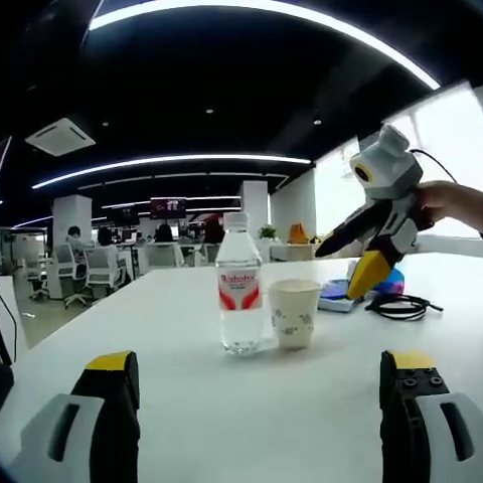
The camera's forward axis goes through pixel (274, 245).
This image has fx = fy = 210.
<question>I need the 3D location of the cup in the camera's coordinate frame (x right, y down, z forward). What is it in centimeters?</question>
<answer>(3.5, 4.9, 25.1)</answer>
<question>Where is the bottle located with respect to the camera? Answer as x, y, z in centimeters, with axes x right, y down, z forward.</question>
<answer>(-2.7, 0.3, 24.1)</answer>
